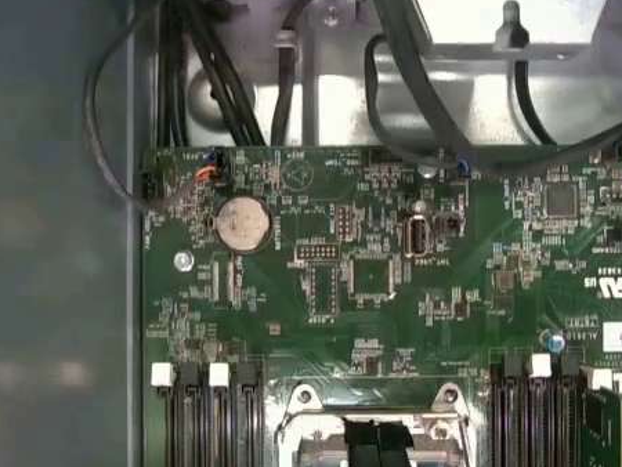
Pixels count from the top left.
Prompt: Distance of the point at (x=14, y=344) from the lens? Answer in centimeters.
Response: 14.0

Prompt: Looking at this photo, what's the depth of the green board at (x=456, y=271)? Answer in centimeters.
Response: 21.0

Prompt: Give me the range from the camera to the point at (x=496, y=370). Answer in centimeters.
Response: 20.6

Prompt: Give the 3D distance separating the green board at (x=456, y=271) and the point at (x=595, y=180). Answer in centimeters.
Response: 6.5

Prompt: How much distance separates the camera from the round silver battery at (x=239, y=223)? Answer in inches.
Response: 8.2

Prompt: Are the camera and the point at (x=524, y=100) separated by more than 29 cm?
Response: No.

